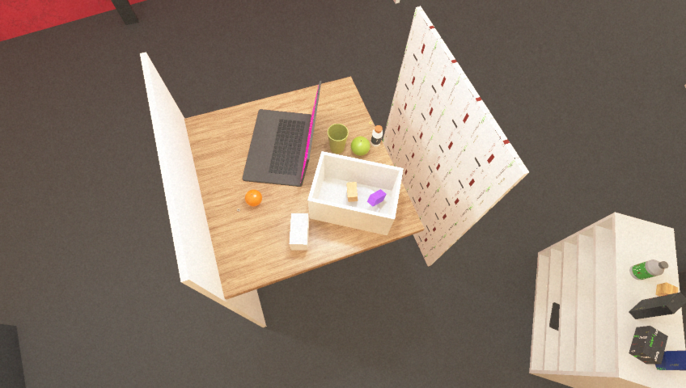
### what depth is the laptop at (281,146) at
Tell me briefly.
Maybe 149 cm.

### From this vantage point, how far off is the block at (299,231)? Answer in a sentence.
It's about 128 cm away.

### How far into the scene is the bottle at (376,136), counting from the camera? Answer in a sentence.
It's about 146 cm away.

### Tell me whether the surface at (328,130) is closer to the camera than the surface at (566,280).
Yes

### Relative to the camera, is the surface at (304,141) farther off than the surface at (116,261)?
No

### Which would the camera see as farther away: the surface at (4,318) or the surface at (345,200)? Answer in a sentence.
The surface at (4,318) is further.

